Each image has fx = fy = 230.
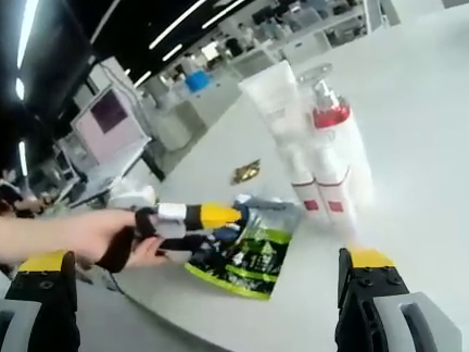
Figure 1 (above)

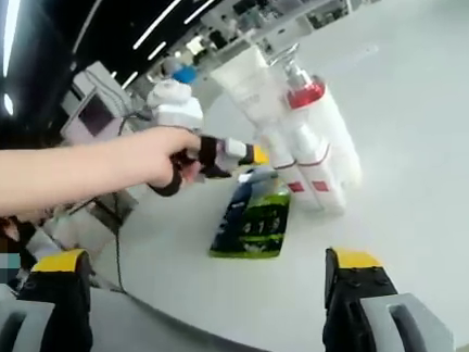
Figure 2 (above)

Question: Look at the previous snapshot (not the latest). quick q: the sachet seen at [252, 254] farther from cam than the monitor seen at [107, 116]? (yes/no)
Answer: no

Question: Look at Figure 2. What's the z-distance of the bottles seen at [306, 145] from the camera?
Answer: approximately 19.1 centimetres

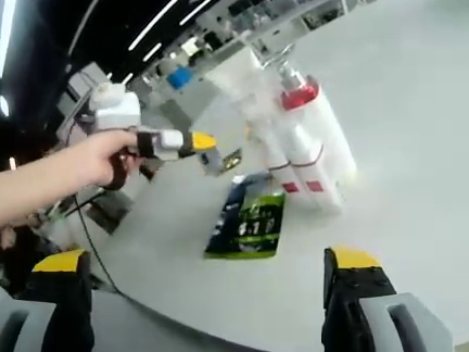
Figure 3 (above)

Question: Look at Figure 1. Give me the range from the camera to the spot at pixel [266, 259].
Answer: approximately 27.3 centimetres

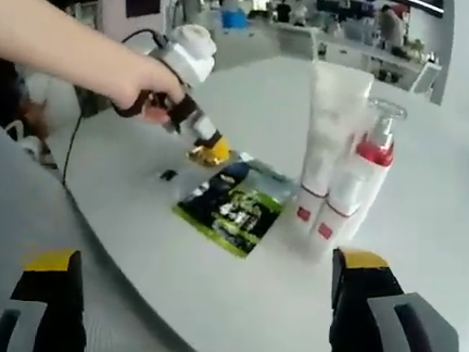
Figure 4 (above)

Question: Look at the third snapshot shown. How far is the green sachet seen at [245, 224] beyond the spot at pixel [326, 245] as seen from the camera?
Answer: approximately 9.6 centimetres

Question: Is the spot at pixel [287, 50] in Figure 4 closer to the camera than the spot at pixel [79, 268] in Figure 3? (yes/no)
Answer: no

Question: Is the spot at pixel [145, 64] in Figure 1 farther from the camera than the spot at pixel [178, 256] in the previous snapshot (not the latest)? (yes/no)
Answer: yes

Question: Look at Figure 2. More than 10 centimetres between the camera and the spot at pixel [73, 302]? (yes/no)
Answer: no

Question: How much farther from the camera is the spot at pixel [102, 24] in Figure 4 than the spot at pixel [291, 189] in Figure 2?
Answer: 39.2 centimetres

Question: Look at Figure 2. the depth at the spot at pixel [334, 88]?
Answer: approximately 43.2 centimetres

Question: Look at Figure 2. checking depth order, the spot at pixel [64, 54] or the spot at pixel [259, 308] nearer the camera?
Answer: the spot at pixel [259, 308]

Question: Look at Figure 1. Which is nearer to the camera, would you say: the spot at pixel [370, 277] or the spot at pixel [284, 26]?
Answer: the spot at pixel [370, 277]

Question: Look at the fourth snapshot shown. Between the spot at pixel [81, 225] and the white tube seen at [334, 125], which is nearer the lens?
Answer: the white tube seen at [334, 125]

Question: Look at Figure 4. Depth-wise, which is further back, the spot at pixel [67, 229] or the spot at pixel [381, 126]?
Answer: the spot at pixel [67, 229]

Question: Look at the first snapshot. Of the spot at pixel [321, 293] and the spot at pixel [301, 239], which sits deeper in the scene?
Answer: the spot at pixel [301, 239]

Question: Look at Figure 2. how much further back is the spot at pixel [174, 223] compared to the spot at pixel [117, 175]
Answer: approximately 25.1 centimetres

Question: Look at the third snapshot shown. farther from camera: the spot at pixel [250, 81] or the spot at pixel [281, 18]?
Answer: the spot at pixel [281, 18]

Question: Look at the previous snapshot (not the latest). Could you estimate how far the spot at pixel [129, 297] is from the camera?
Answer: approximately 33.9 centimetres

